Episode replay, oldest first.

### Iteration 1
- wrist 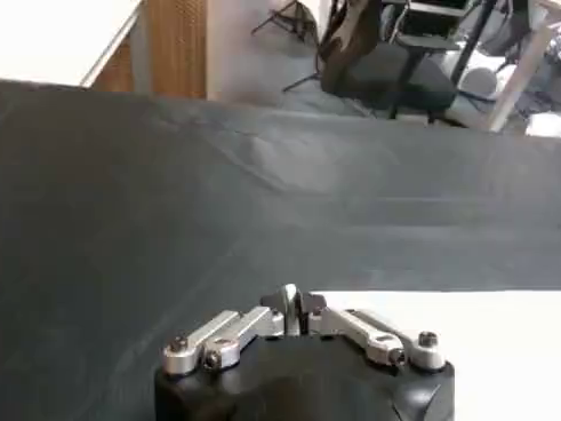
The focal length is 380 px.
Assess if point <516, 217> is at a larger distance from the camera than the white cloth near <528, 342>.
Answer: yes
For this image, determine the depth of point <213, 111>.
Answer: 38.3 cm
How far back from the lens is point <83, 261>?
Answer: 23.0 cm

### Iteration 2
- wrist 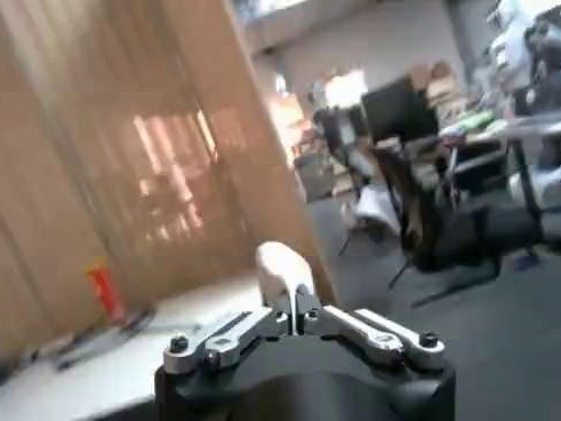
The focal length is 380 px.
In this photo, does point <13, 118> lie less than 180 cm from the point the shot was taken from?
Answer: yes
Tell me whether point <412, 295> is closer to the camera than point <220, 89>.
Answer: no
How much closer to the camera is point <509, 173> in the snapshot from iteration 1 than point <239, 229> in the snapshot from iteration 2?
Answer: 92.2 cm
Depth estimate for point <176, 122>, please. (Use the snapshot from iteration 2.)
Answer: 127.3 cm
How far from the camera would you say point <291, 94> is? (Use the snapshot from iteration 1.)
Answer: 236.7 cm
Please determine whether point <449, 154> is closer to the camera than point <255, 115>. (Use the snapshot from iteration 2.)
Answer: no
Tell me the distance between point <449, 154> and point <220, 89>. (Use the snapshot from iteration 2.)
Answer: 165.9 cm
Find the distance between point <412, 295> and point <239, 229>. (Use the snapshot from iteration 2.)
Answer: 149.3 cm
